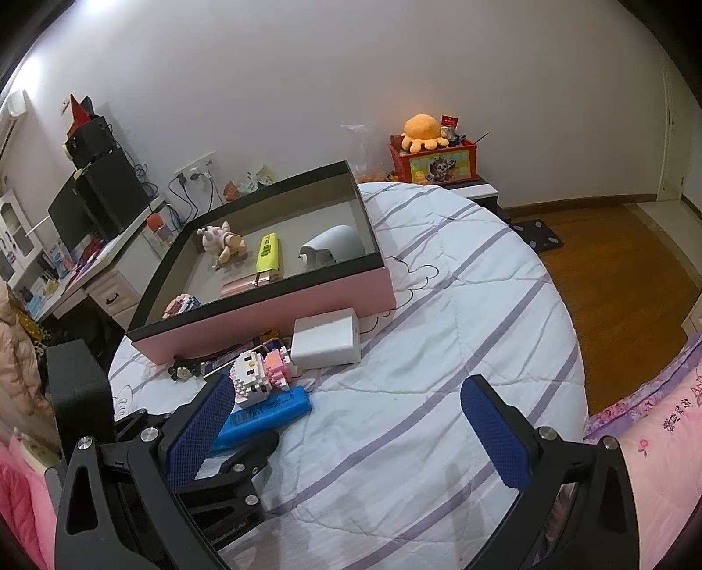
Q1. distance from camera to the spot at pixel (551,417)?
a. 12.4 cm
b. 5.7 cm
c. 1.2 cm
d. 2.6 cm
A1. a. 12.4 cm

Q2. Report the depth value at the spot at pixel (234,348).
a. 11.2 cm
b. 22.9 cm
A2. b. 22.9 cm

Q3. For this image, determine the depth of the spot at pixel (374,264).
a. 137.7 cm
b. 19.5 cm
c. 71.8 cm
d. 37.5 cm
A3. b. 19.5 cm

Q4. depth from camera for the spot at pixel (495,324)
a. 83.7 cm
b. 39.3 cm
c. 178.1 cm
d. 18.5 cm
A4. d. 18.5 cm

